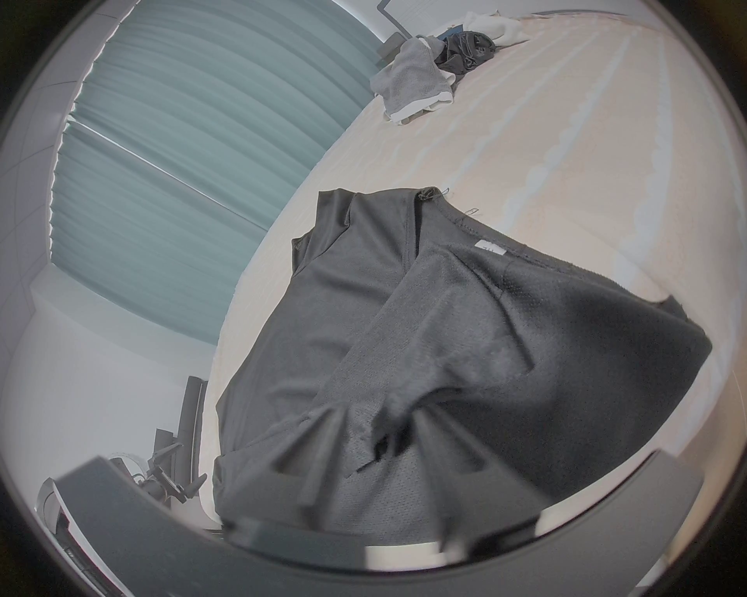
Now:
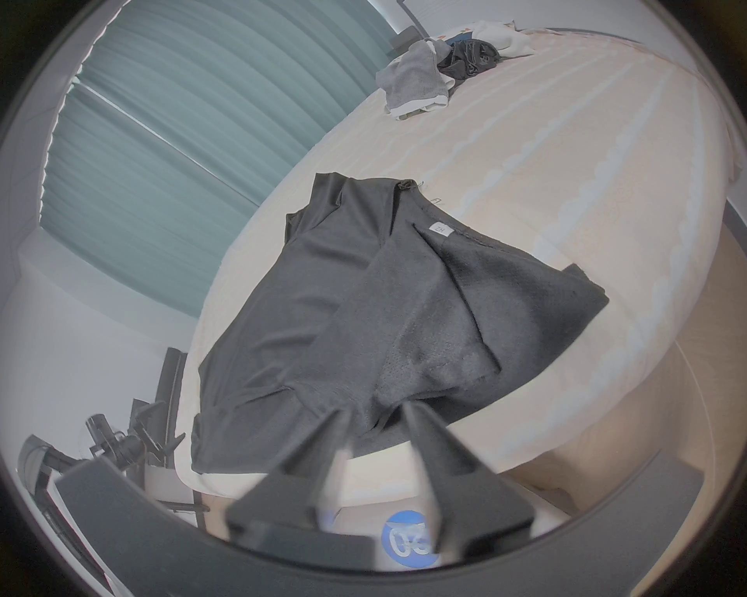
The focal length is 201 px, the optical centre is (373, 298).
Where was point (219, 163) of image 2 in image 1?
[223, 191]
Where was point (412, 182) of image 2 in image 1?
[435, 190]
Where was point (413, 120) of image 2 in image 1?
[418, 122]
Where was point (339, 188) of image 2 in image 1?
[347, 206]
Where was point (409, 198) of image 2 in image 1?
[434, 210]
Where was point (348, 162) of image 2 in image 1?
[352, 175]
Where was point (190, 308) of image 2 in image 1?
[207, 335]
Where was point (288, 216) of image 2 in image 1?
[294, 241]
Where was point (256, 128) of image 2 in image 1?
[256, 153]
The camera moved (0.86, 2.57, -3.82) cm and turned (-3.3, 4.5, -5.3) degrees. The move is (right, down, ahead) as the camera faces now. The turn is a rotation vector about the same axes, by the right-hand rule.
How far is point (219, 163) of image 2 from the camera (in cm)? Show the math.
Same point in image 1: (223, 191)
Lens distortion: too large to triangulate
Estimated depth ≈ 108.2 cm
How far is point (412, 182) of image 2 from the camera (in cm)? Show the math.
Same point in image 1: (435, 190)
Lens distortion: too large to triangulate
Estimated depth ≈ 19.7 cm
